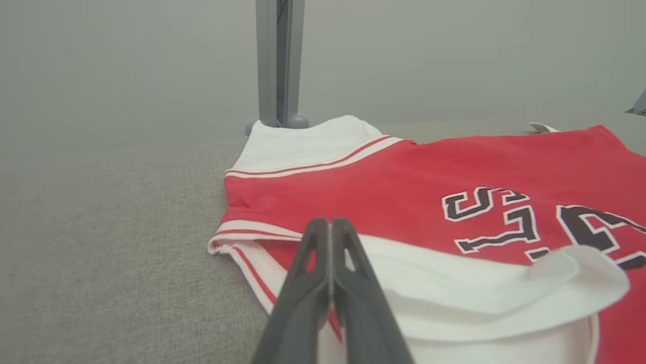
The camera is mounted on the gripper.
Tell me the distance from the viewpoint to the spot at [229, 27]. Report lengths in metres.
0.50 m
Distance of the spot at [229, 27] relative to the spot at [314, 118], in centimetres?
21 cm
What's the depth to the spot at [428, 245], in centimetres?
19 cm
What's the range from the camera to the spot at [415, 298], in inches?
6 in
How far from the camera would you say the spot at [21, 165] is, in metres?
0.26 m
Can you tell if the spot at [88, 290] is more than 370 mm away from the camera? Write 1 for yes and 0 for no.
0
